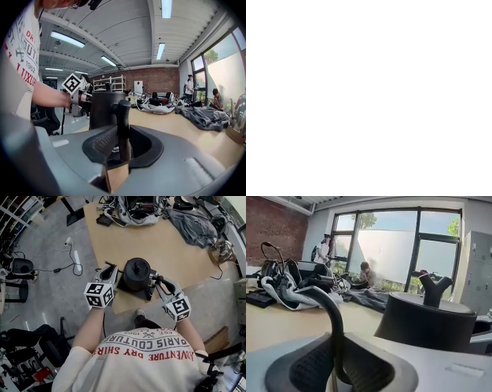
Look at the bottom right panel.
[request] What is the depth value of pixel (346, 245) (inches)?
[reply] Pixel (346, 245) sits about 127.8 inches away.
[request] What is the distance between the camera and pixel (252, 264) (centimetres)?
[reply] 222.0 centimetres, roughly.
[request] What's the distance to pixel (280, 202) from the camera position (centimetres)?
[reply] The depth is 219.3 centimetres.
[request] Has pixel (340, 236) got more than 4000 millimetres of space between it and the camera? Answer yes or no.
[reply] No.
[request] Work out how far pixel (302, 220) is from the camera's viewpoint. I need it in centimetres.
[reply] Roughly 315.9 centimetres from the viewpoint.
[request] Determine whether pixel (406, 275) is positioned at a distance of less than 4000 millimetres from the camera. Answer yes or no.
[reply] Yes.
